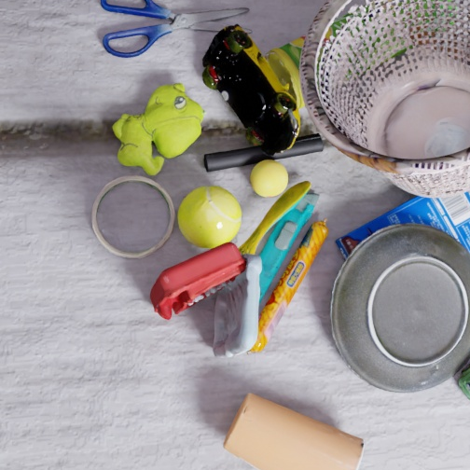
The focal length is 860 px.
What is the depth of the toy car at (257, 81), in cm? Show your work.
Edges: (217, 32), (298, 135)
Real size ≈ 14.0 cm
Size in pixels = √((298 - 217)² + (135 - 32)²) = 131 px
Depth = focal length × real size / size in pixels = 860 × 14.0 / 131 = 91.9 cm
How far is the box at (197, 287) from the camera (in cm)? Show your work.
Edges: (149, 296), (261, 296)
Real size ≈ 10.3 cm
Size in pixels = 261 - 149 = 112 px
Depth = focal length × real size / size in pixels = 860 × 10.3 / 112 = 79.1 cm
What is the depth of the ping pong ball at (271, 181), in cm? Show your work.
Edges: (249, 178), (288, 178)
Real size ≈ 4.2 cm
Size in pixels = 288 - 249 = 39 px
Depth = focal length × real size / size in pixels = 860 × 4.2 / 39 = 92.6 cm
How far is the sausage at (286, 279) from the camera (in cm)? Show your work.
Edges: (325, 220), (250, 351)
Real size ≈ 15.8 cm
Size in pixels = √((325 - 250)² + (351 - 220)²) = 151 px
Depth = focal length × real size / size in pixels = 860 × 15.8 / 151 = 90.0 cm
